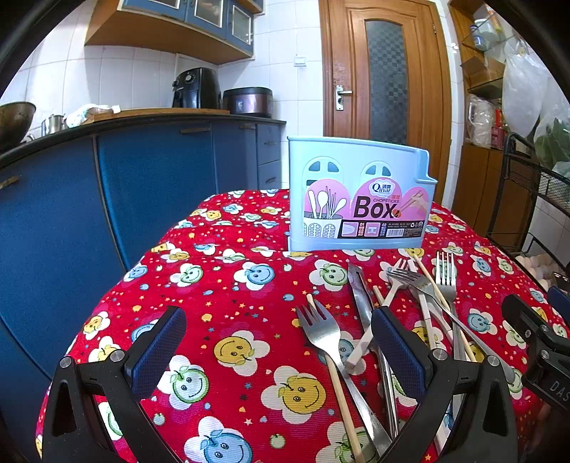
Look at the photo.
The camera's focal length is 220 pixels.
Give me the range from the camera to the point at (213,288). 20.0 cm
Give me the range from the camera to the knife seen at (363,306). 16.6 cm
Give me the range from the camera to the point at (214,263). 23.5 cm
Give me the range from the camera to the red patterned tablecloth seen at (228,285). 20.3 cm
